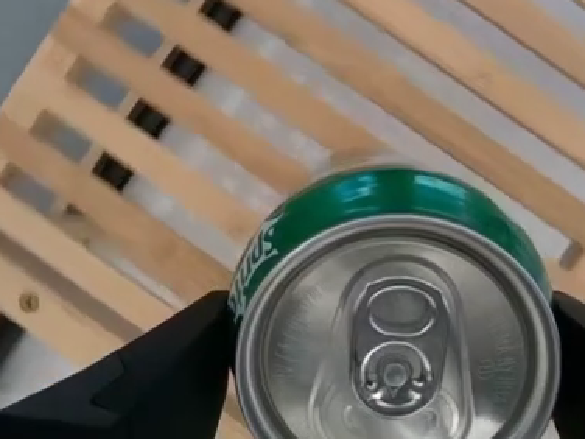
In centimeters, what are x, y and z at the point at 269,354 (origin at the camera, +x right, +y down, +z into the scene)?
(-0.4, 2.4, 8.9)

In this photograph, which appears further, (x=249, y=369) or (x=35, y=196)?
(x=35, y=196)

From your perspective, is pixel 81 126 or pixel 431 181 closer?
pixel 431 181

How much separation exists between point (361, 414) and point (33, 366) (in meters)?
0.387

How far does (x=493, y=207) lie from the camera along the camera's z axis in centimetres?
9.0

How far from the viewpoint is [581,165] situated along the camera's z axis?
20.9cm

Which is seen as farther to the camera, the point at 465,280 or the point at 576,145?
the point at 576,145

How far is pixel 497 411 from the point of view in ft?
0.279

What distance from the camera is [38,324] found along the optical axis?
22.0 cm

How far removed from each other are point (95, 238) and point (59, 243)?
0.047 feet

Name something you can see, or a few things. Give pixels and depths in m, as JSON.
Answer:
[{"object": "green canned beverage", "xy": [395, 343], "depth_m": 0.083}, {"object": "slats", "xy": [417, 100], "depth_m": 0.211}]

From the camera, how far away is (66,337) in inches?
8.65

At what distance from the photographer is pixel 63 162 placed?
0.219m

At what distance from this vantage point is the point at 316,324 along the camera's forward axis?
8.7cm

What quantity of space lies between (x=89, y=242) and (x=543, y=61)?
0.689 ft

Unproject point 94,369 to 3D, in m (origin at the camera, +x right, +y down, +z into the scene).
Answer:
(-0.028, 0.021, 0.071)

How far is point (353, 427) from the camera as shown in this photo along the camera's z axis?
0.087 metres

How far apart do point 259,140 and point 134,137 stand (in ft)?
0.173
